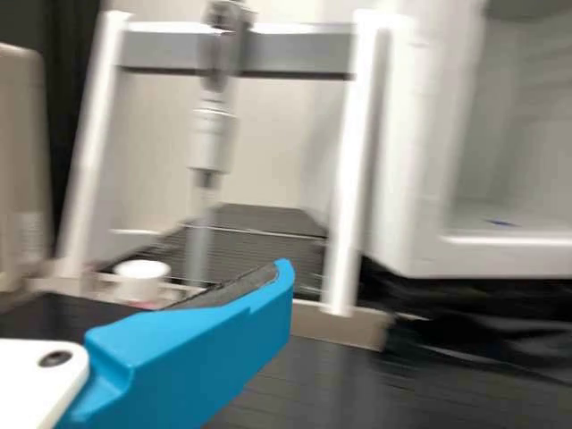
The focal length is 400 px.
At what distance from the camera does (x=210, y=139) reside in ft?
1.201

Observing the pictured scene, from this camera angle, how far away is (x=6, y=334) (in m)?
0.333

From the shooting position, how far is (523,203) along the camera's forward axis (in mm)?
575

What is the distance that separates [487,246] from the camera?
0.345m

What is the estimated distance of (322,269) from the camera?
0.539 metres

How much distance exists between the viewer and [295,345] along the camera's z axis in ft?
1.148

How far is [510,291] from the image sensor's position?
1.249 ft

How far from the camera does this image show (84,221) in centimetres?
43.5

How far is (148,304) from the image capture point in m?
0.402
